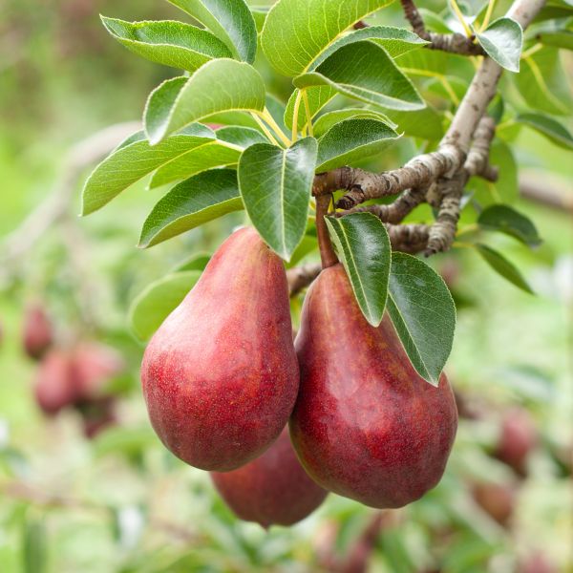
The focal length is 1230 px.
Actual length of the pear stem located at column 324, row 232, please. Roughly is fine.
0.03 metres
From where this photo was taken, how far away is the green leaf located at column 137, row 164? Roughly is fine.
0.51 metres
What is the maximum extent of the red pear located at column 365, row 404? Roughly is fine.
0.10 metres
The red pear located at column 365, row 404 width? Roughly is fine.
0.07 metres
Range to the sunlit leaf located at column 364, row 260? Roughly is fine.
0.49 metres
